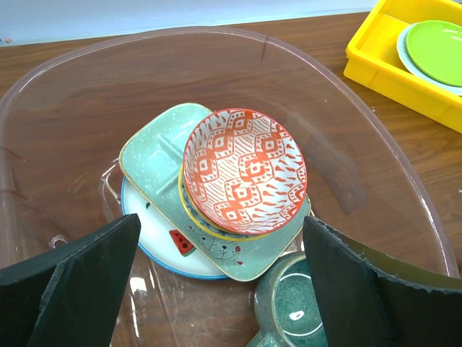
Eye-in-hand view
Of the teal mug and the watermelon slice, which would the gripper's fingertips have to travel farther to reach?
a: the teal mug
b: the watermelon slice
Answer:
a: the teal mug
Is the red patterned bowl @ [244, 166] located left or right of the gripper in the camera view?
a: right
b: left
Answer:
a: right
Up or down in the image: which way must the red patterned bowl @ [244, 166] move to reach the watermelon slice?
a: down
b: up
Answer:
a: down
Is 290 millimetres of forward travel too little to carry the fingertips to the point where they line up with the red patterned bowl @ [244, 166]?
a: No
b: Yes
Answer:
a: No
